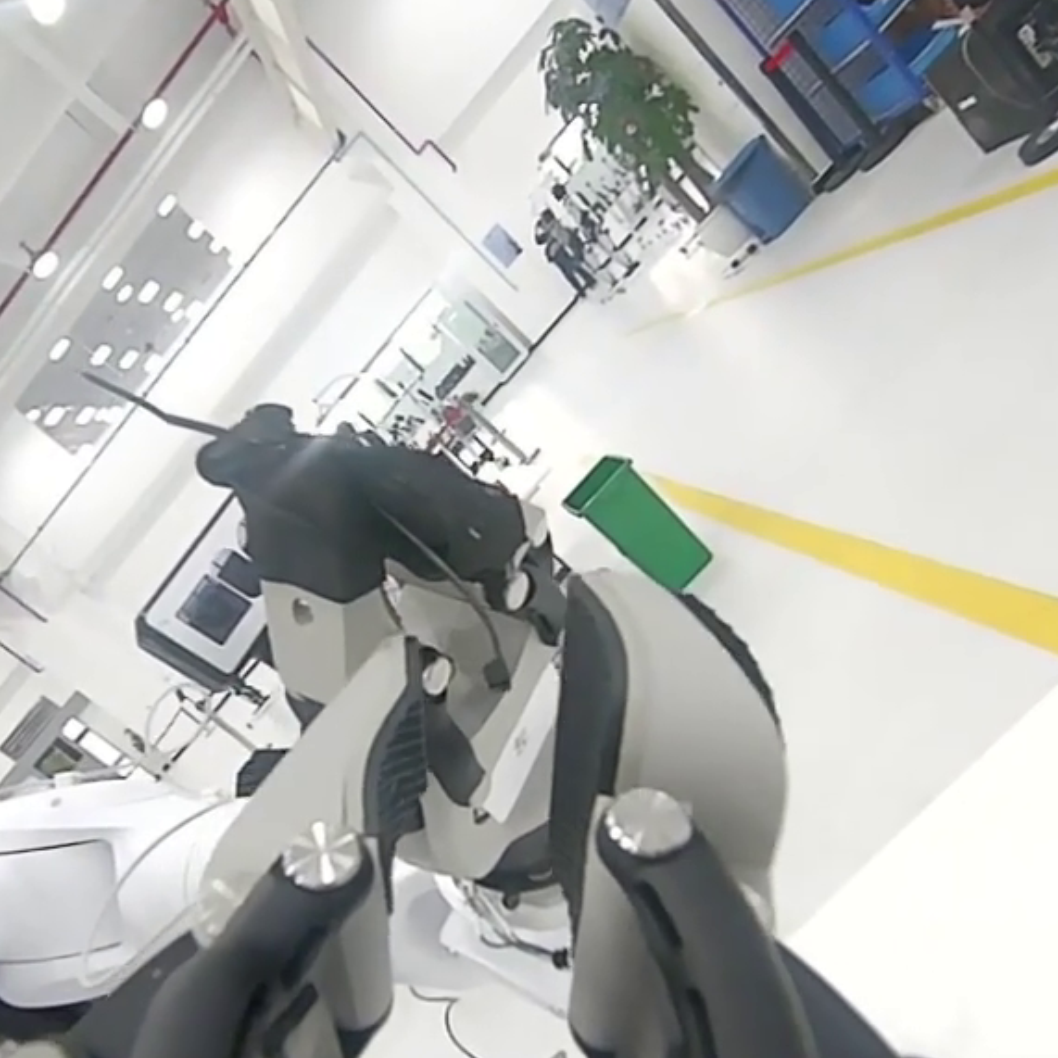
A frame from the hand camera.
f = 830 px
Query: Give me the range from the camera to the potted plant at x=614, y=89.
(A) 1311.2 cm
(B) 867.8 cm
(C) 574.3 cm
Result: C
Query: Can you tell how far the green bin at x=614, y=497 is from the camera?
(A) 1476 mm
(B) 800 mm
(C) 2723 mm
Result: C
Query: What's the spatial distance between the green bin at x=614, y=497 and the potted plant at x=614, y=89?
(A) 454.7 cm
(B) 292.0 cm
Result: A
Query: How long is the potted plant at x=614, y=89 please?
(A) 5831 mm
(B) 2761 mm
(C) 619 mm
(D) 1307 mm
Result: D
